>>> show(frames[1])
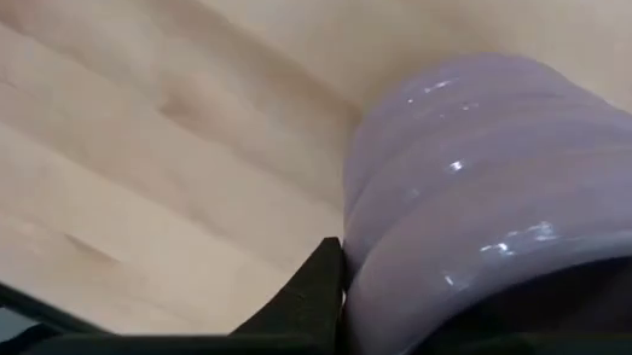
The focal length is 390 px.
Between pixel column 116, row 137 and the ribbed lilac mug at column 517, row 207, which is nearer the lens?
The ribbed lilac mug at column 517, row 207

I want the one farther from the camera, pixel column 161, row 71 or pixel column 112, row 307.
Pixel column 112, row 307

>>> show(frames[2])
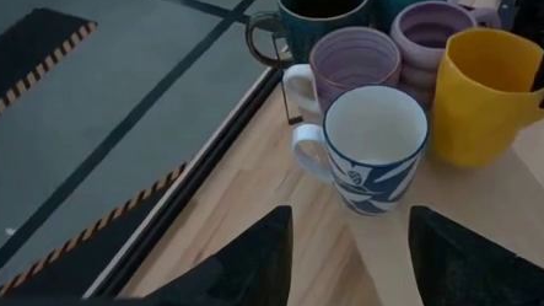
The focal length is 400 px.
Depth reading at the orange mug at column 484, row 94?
0.281 m

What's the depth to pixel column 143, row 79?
2.061 m

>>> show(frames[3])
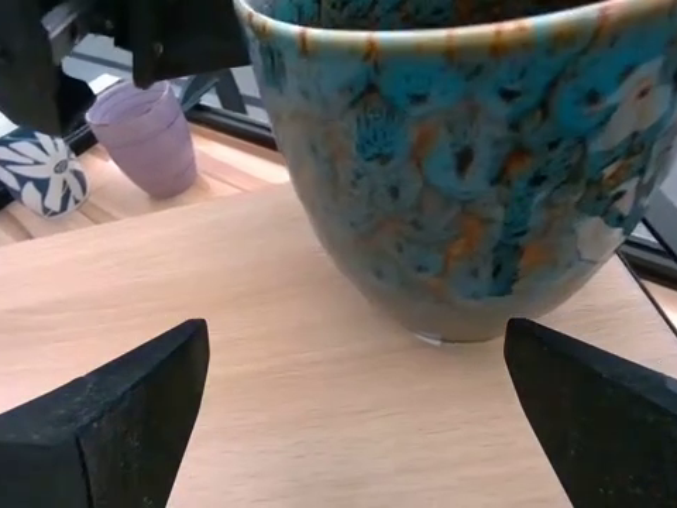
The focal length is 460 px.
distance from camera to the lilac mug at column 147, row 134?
0.434 m

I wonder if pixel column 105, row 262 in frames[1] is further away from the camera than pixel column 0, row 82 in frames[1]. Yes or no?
Yes

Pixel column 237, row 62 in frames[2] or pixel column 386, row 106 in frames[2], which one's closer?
Pixel column 386, row 106 in frames[2]

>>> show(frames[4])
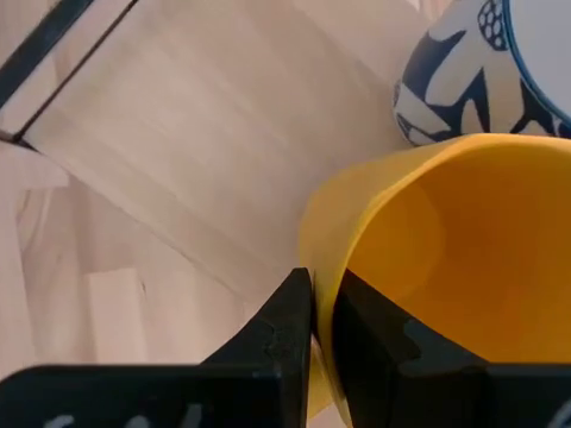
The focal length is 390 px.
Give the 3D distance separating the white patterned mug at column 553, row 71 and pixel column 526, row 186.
0.042 m

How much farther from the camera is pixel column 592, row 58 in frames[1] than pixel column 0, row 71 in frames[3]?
0.028 m

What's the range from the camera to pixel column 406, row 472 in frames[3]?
0.140 m

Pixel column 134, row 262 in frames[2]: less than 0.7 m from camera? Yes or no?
Yes

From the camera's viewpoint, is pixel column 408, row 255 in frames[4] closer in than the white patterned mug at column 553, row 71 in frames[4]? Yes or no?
No

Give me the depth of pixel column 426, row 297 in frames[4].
0.171 m

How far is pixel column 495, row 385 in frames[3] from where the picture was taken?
0.154 m

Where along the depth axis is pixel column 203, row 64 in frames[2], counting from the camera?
2.058 m

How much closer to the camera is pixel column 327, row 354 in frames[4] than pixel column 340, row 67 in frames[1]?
0.071 m

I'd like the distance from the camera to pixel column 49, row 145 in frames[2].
1.894 m

